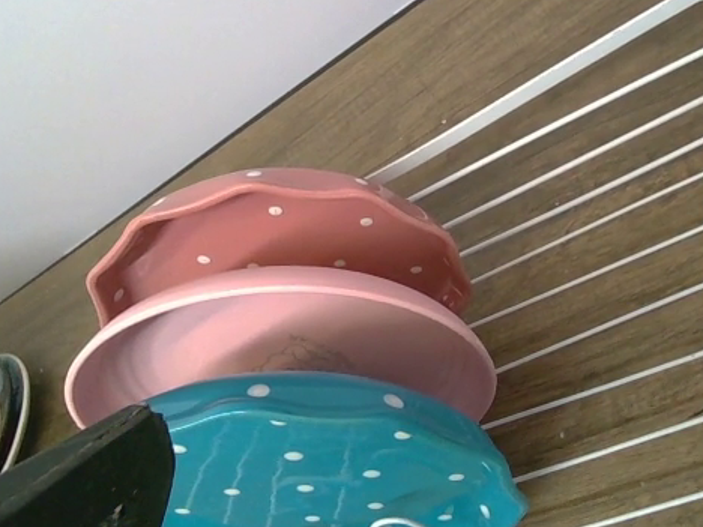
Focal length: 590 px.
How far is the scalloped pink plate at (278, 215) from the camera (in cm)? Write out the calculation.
Physical span ≈ 14.9 cm
Edges: (111, 249), (449, 236)
Apparent span = √((449 − 111)² + (249 − 236)²) = 338 px
Distance from the camera = focal length × physical span / apparent span = 590 × 14.9 / 338 = 26.0 cm
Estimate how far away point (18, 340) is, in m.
0.695
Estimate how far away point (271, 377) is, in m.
0.196
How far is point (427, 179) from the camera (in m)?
0.462
